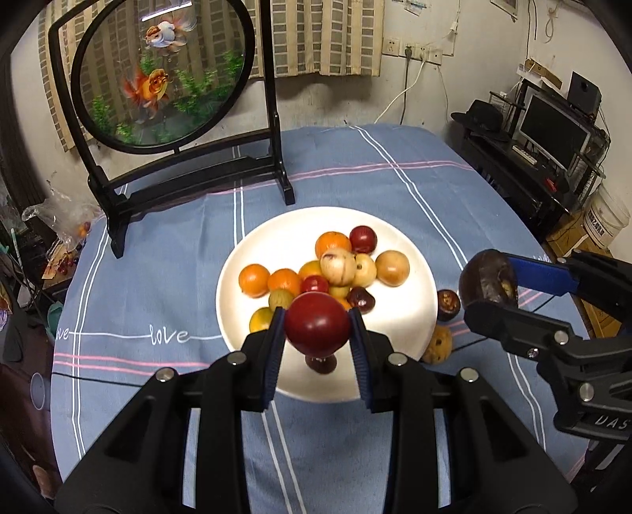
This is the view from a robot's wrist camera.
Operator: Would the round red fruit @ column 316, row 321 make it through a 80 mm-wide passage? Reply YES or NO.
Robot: YES
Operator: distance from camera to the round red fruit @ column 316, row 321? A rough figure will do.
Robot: 103 mm
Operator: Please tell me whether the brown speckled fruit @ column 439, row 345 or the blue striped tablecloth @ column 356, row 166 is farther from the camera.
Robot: The blue striped tablecloth
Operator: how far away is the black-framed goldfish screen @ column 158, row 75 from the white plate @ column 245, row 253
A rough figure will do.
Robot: 303 mm
